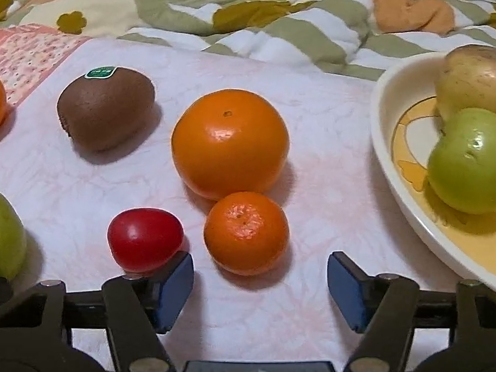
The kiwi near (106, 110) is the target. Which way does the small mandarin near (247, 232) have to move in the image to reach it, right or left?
Left
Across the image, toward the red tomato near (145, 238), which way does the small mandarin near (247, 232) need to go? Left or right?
Left
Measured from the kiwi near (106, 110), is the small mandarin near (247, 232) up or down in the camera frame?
Down
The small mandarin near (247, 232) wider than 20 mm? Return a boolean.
True
